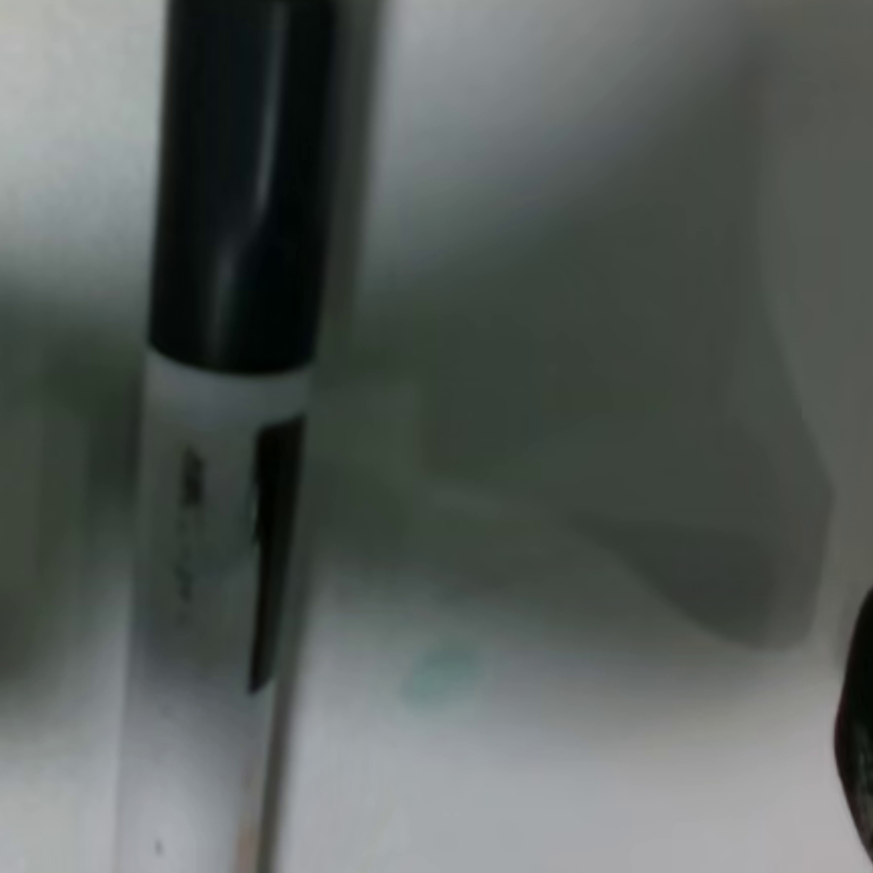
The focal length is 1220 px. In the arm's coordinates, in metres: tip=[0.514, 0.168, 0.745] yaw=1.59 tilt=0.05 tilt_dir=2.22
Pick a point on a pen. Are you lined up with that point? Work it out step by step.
Pen: at (250, 33)
Going straight down, the gripper lands at: (326, 678)
Offset right in the image ≈ -0.007 m
Offset up in the image ≈ 0.065 m
Image right, in the arm's axes = (cos(yaw), sin(yaw)) = (cos(1.59), sin(1.59)) = (-0.019, 1.000)
Image up, in the arm's axes = (-sin(yaw), cos(yaw)) = (-1.000, -0.019)
Move = offset right × image right + offset up × image up = -0.007 × (-0.019, 1.000) + 0.065 × (-1.000, -0.019) = (-0.065, -0.008) m
New position = tip + move = (0.514, 0.168) + (-0.065, -0.008) = (0.449, 0.160) m
Length of the move = √((-0.065)² + (-0.008)²) = 0.065 m
Lined up (within 0.02 m)? 0.065 ≥ 0.02, so no
